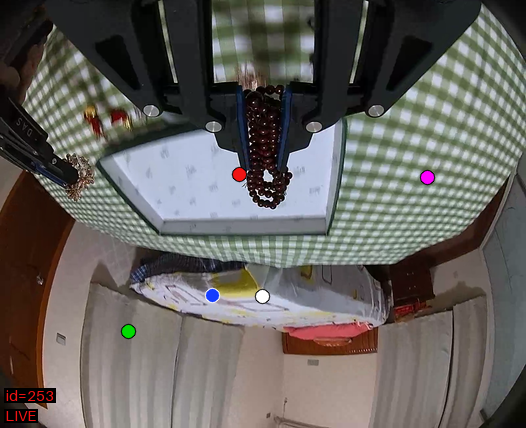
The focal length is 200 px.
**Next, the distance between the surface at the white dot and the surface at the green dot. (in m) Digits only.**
1.402

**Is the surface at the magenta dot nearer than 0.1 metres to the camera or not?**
No.

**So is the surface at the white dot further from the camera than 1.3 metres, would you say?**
No.

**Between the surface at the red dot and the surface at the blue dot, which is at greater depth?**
surface at the blue dot

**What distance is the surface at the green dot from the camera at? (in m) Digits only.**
1.156

